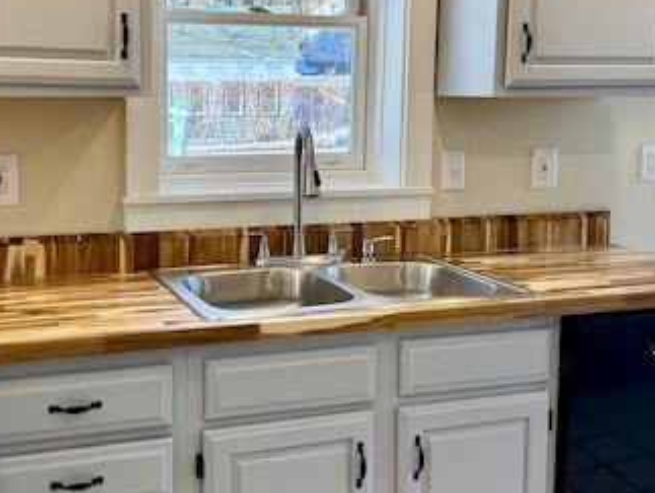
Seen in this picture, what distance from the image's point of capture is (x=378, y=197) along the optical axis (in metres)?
2.54

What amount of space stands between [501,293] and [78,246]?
1.06 meters

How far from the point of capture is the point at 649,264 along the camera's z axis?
2.56 m

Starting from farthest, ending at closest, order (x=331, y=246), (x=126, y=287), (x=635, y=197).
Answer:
(x=635, y=197), (x=331, y=246), (x=126, y=287)

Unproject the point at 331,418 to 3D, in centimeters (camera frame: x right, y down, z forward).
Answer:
(1, 38, 198)

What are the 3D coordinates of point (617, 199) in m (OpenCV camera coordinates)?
(0.93, -0.16, 2.94)

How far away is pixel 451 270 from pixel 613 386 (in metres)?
0.49

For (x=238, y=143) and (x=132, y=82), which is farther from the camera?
(x=238, y=143)

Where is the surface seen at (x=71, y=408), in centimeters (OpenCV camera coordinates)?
(-50, 32, 172)

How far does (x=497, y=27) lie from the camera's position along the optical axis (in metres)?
2.29

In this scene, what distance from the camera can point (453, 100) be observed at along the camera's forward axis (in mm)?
2616

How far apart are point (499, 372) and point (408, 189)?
0.65m

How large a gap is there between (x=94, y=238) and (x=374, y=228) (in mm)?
804

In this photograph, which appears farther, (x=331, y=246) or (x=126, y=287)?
(x=331, y=246)

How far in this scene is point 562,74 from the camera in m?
2.37

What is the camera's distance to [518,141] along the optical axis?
9.02 ft

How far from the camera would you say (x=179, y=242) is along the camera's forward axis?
2.31 meters

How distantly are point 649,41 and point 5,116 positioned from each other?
1.73 meters

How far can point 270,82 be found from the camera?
8.25 feet

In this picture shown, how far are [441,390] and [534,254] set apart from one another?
2.50 feet

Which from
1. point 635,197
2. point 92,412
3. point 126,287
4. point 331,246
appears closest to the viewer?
point 92,412

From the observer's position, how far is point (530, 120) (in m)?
2.75

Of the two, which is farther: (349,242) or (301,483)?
(349,242)
